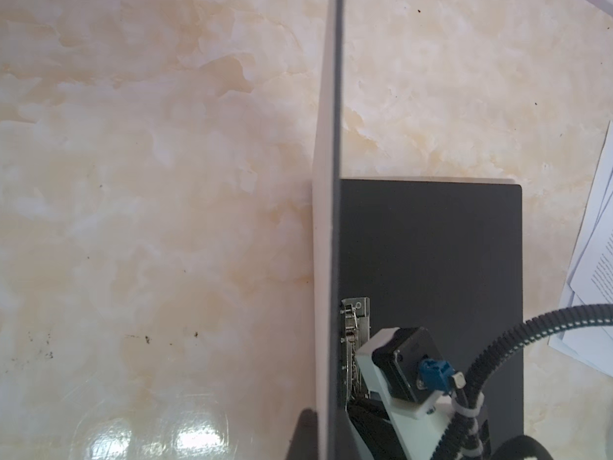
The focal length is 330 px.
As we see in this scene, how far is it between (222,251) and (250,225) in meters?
0.030

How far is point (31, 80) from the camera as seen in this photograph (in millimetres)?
232

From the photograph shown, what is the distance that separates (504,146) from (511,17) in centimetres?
13.8

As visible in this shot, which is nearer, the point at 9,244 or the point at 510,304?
the point at 9,244

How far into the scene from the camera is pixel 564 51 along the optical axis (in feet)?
1.324

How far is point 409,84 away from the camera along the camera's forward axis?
1.077 ft

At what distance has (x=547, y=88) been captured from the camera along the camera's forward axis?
393 mm

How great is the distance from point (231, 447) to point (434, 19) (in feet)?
1.379

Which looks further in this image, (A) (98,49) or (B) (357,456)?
(A) (98,49)

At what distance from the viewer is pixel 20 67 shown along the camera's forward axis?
0.230 meters

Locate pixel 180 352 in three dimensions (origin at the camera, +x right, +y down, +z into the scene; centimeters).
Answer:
(-9.7, 8.9, 25.9)

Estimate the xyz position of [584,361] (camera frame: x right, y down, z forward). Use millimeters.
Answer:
(368, 163, 415)

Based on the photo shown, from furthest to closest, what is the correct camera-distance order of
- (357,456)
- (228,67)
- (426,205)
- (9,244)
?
(426,205)
(228,67)
(9,244)
(357,456)

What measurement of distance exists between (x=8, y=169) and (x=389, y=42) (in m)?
0.319

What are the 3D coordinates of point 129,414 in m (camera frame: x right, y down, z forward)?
(-0.130, 0.128, 0.247)

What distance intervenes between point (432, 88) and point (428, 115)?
0.090 feet

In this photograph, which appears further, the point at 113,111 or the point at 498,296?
the point at 498,296

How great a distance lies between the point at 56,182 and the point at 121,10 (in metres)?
0.124

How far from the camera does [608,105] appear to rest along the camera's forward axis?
43.2 centimetres

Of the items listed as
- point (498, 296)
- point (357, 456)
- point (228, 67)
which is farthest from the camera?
point (498, 296)

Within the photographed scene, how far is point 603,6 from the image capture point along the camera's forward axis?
1.443 feet

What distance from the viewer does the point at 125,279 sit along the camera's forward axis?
247mm

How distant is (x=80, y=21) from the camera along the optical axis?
0.241 metres
